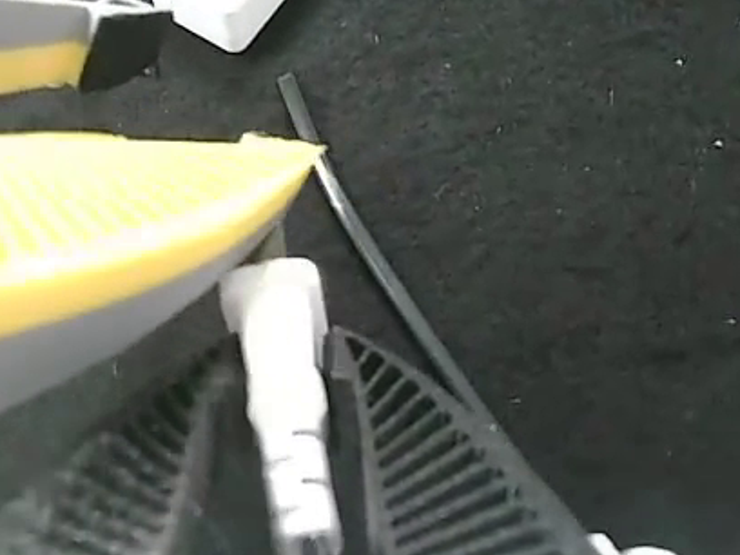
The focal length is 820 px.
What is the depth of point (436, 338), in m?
0.197
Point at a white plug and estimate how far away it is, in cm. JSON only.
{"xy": [276, 312], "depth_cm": 12.1}
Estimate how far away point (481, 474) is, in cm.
9.5
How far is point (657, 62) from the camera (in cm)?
21.7
